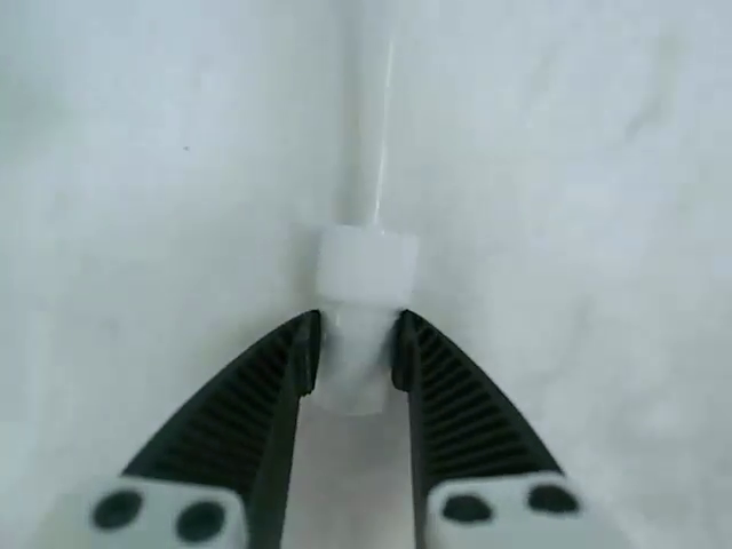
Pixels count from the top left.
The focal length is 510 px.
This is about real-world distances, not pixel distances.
> How far is the spot at pixel (706, 251) from the spot at pixel (232, 110)?
13.8 centimetres.
> How far is the spot at pixel (6, 37) from the spot at pixel (77, 86)?
3.7 centimetres.
> How far is the spot at pixel (16, 197) from the spot at pixel (120, 160)?
4.0 centimetres.
> Which is the more distant of the spot at pixel (706, 251) and the spot at pixel (232, 110)?
The spot at pixel (232, 110).
> What is the depth value of the spot at pixel (272, 201)?
15.4 centimetres.
> The spot at pixel (77, 86) — depth?
16.8 centimetres.
> Estimate how far from the lens the spot at pixel (6, 37) is.
17.5 centimetres.
